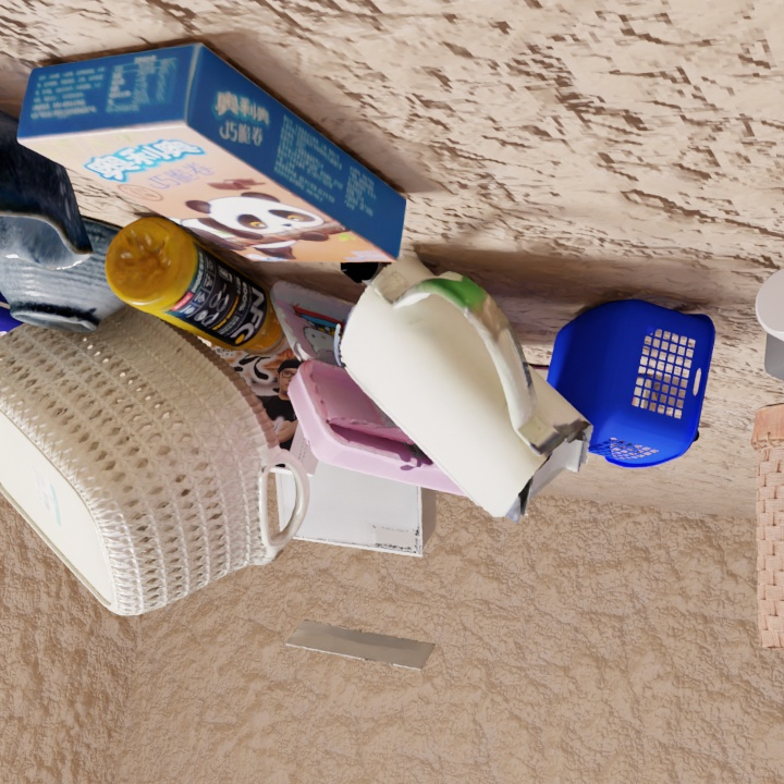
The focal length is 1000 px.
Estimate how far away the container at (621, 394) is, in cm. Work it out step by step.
Edge pixels: (630, 299), (630, 468)
Actual size ≈ 10.3 cm
Apparent size = 468 - 299 = 169 px
Depth = focal length · actual size / apparent size = 1000 · 10.3 / 169 = 60.9 cm
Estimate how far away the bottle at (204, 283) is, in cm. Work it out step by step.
Edge pixels: (105, 256), (287, 346)
Actual size ≈ 13.2 cm
Apparent size = √((287 - 105)² + (346 - 256)²) = 203 px
Depth = focal length · actual size / apparent size = 1000 · 13.2 / 203 = 65.0 cm
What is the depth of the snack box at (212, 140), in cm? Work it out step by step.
Edge pixels: (30, 71), (398, 255)
Actual size ≈ 17.4 cm
Apparent size = √((398 - 30)² + (255 - 71)²) = 411 px
Depth = focal length · actual size / apparent size = 1000 · 17.4 / 411 = 42.3 cm
